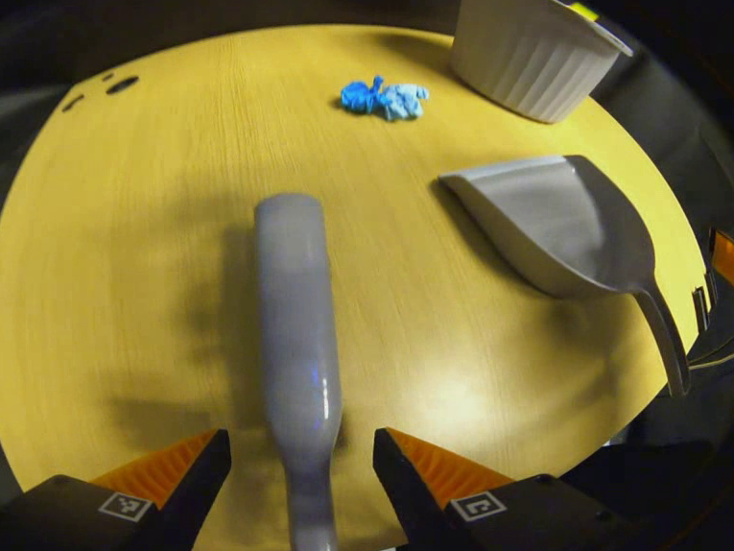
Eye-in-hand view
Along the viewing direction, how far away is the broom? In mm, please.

125

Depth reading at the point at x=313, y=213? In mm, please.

149

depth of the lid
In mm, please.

not in frame

